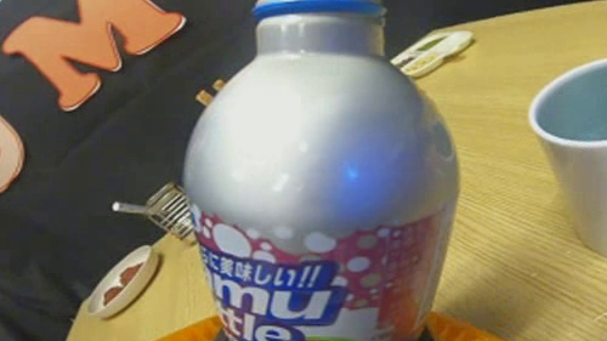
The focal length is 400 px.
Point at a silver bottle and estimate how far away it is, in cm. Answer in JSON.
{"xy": [319, 170], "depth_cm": 7.5}
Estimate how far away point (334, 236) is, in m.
0.077
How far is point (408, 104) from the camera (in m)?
0.082
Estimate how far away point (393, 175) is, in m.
0.077
